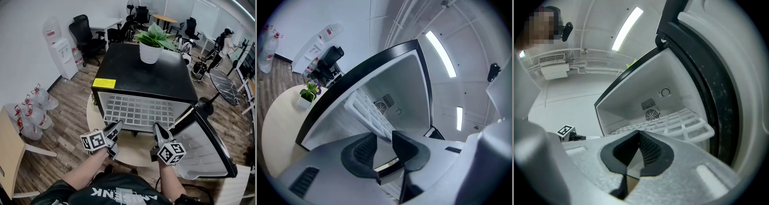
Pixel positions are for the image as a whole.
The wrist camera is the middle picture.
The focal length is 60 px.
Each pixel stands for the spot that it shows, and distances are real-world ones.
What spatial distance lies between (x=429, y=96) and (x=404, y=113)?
291 millimetres

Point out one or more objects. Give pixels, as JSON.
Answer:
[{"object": "shelf", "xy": [370, 113]}]

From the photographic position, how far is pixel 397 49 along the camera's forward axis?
0.308 ft

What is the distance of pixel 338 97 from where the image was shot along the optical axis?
9.0cm

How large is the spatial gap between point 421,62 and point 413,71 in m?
0.034

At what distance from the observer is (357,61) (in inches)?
92.26

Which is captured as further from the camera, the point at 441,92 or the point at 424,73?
the point at 441,92

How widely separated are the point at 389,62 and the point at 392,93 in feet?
0.884

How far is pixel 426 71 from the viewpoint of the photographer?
0.448 feet

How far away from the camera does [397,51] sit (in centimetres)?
9.5

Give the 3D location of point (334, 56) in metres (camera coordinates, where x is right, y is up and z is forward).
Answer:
(-1.456, 1.317, 1.227)

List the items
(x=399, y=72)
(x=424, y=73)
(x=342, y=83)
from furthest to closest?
(x=399, y=72) → (x=424, y=73) → (x=342, y=83)

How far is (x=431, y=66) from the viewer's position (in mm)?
2007

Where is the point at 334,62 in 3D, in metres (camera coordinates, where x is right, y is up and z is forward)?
(-1.561, 1.244, 1.425)

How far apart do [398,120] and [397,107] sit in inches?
4.24

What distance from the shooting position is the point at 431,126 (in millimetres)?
286

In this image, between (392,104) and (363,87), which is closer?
(363,87)

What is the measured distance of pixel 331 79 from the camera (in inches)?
56.20
